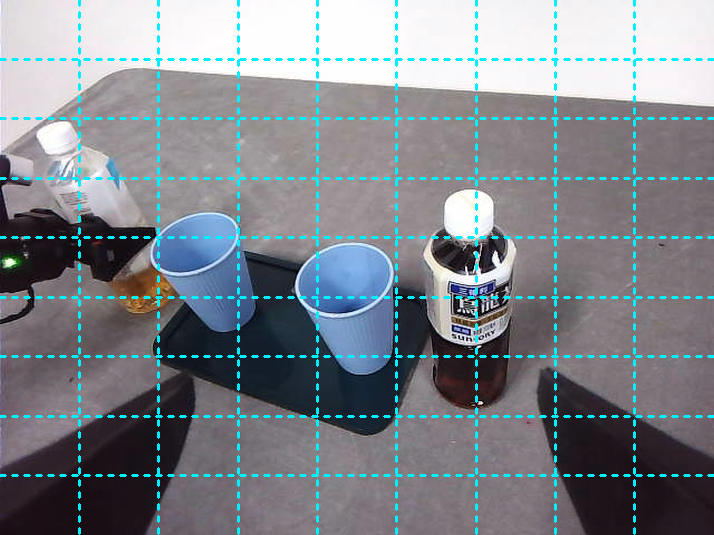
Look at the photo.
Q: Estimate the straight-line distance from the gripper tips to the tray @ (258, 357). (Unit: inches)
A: 15.8
